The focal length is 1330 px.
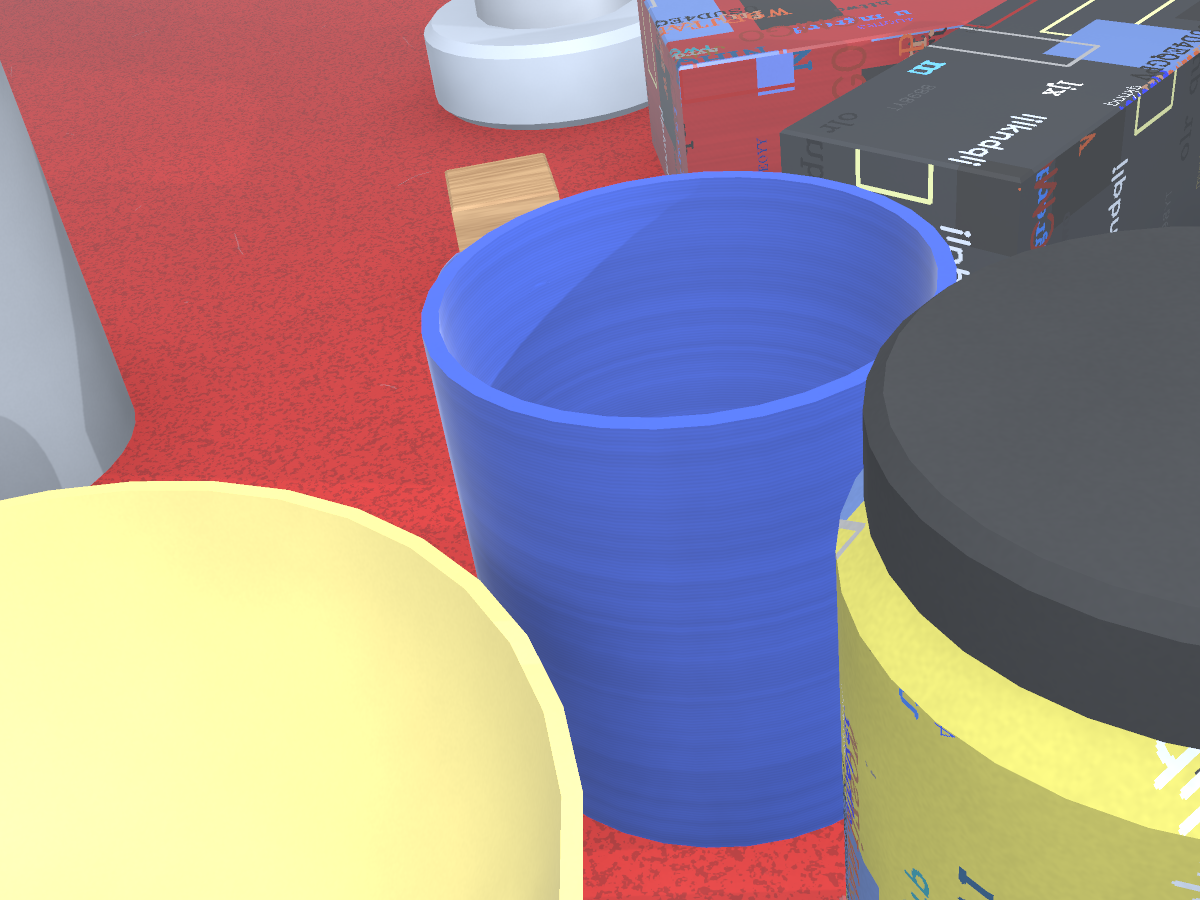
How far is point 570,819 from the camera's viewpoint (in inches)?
6.99

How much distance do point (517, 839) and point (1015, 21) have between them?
26.5cm

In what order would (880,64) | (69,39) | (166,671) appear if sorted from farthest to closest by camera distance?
(69,39) > (880,64) > (166,671)

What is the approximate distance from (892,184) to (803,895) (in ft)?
0.514

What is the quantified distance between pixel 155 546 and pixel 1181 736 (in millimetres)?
203

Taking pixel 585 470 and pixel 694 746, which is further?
pixel 694 746

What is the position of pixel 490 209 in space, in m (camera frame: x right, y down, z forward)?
(-0.034, -0.074, 0.408)

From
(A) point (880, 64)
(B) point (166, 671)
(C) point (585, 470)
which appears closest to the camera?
(C) point (585, 470)

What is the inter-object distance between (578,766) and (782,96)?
0.243 metres

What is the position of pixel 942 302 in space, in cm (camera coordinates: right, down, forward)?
(3.7, -1.6, 14.3)

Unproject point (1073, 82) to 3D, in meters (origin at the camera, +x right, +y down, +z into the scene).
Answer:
(0.113, -0.087, 0.316)

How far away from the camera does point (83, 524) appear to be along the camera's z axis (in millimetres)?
259

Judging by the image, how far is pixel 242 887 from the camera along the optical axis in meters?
0.239

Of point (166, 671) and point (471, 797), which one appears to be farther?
point (166, 671)

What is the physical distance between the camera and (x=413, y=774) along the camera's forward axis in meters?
0.230

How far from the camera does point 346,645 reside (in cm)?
24.5

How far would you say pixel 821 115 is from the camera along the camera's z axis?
0.319 meters

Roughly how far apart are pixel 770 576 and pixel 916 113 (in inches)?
6.05

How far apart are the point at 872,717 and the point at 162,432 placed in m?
0.295

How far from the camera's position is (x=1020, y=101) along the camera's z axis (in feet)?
1.019

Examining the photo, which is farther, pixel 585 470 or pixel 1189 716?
pixel 585 470

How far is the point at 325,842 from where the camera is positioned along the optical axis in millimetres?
237

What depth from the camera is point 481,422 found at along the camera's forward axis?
0.205 metres
